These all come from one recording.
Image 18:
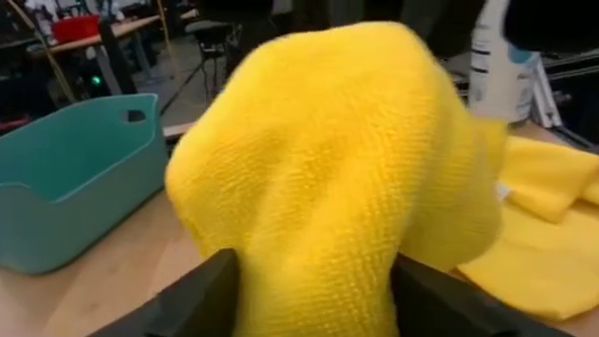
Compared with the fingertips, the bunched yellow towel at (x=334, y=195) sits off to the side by 5 mm to the right.
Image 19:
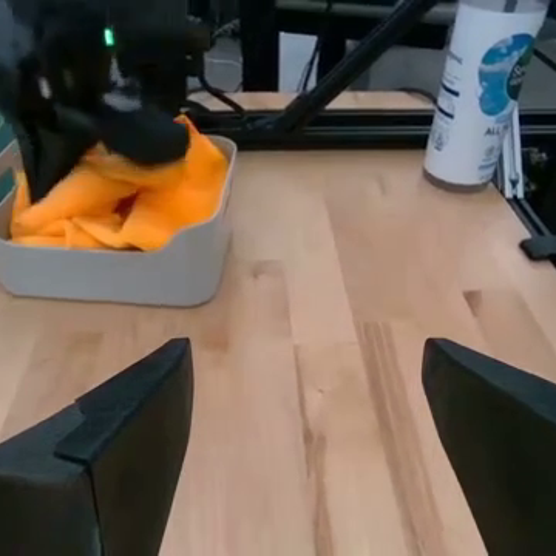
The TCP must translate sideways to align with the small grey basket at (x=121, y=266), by 115 mm to the left.
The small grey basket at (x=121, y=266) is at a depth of 364 mm.
